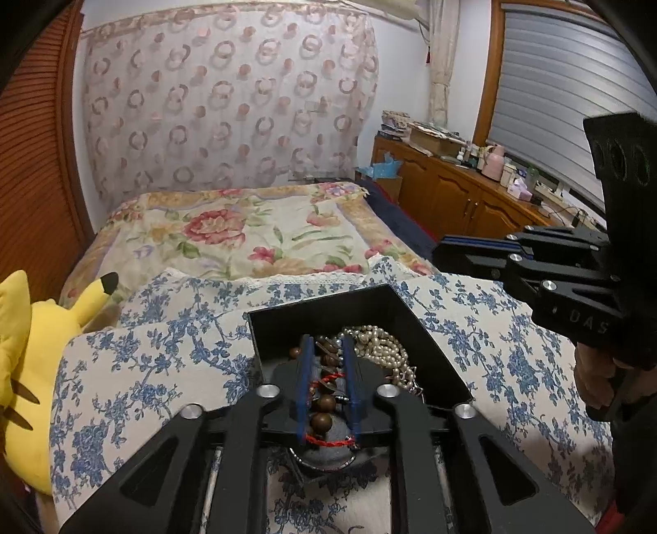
dist the spot at (512, 126) to the spot at (235, 224) in meters? 1.913
How far into the scene is the spot at (392, 74), counting from the camera in meters? 1.582
Depth check: which is nearer the camera, the spot at (209, 272) or the spot at (425, 86)? spot at (209, 272)
Can you see whether the spot at (491, 135) or the spot at (235, 224) is farther from the camera? spot at (491, 135)
Report the depth value at the spot at (518, 308). (Unit: meters) 0.310
